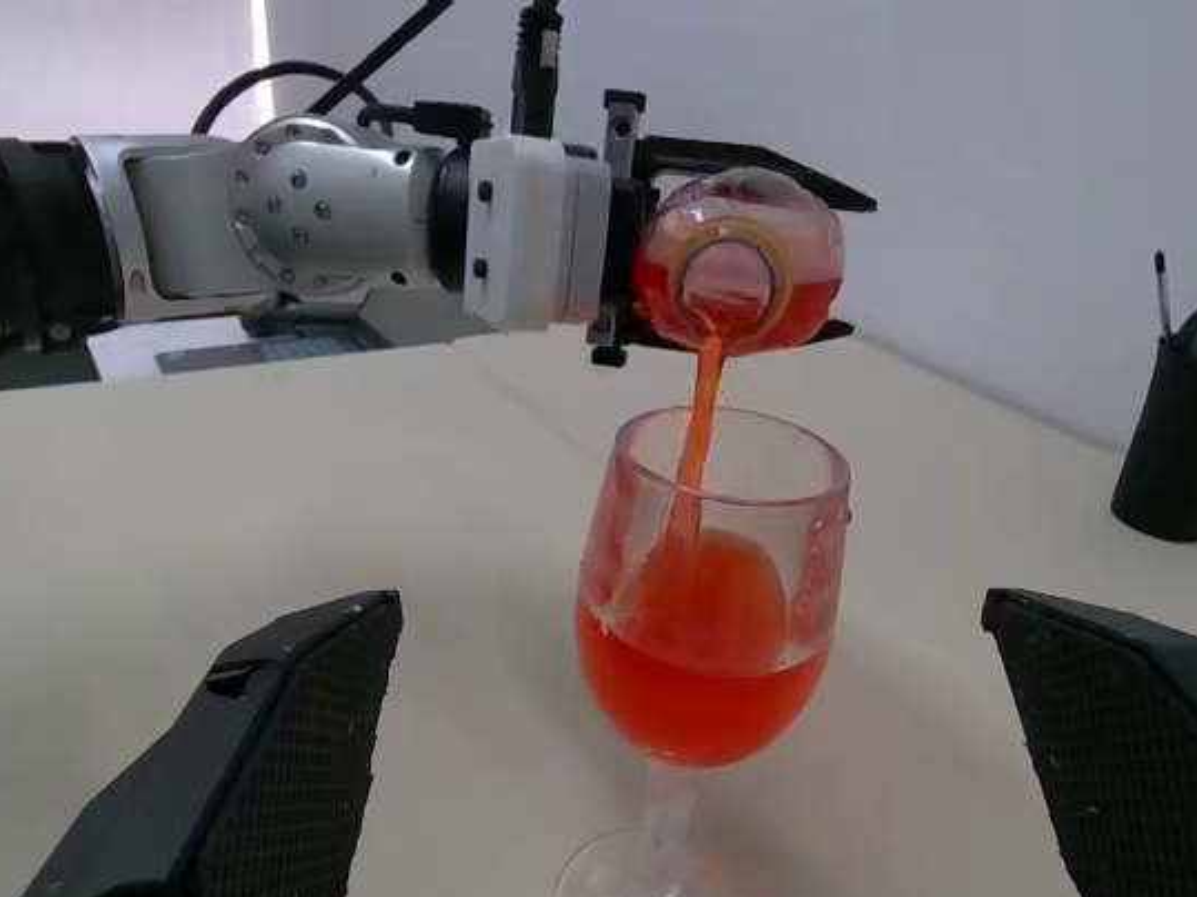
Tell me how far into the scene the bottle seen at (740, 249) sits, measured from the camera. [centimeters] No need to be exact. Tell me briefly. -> Depth: 24 centimetres.
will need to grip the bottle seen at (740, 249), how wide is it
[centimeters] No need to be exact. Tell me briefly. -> Looks like 6 centimetres.
